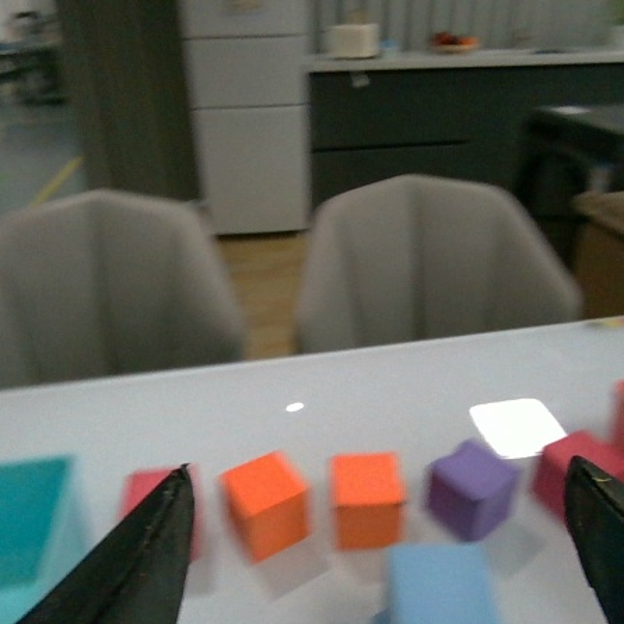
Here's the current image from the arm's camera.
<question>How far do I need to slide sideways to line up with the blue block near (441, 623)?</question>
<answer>Right 69 mm</answer>
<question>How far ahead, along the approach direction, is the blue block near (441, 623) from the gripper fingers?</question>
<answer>125 mm</answer>
